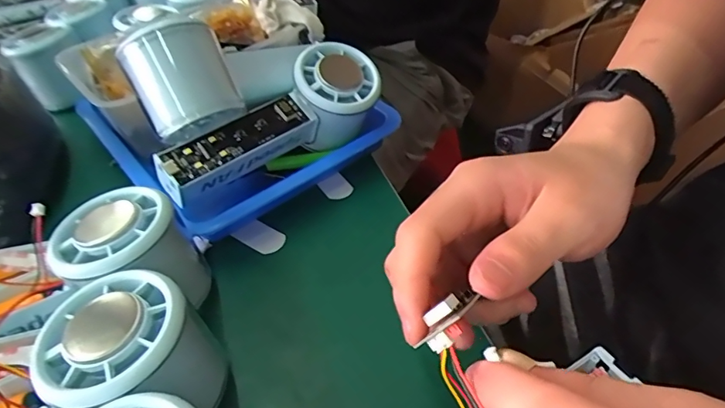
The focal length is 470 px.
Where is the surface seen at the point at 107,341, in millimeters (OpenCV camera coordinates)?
(-95, 51, 176)

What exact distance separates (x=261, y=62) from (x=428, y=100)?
458mm

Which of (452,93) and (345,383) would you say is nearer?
(345,383)

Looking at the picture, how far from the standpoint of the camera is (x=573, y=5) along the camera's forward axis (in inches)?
61.09

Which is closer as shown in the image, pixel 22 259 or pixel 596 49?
pixel 22 259

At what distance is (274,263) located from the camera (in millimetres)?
284

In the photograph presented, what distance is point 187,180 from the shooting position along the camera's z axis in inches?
10.51

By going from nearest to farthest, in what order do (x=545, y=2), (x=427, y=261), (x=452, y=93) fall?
(x=427, y=261), (x=452, y=93), (x=545, y=2)

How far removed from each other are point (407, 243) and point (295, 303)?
108 millimetres

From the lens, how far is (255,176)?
320 mm

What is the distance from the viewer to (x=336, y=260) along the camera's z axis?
28.7cm

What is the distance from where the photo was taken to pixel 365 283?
0.275 metres

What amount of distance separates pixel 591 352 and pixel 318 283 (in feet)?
0.474

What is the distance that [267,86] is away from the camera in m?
0.321

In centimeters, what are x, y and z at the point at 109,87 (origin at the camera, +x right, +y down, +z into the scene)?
(-17.1, -7.9, 32.1)

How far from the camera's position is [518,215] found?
20.4 centimetres

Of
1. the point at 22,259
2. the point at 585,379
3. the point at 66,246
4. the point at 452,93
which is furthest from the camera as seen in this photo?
the point at 452,93

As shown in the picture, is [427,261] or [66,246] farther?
[66,246]

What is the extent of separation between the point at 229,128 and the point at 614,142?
21.5cm

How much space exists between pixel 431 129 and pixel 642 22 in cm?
43.4

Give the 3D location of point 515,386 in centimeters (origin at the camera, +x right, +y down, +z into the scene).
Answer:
(4.6, 5.5, 14.3)

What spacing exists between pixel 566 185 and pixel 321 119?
6.60 inches

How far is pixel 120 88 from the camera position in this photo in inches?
12.70
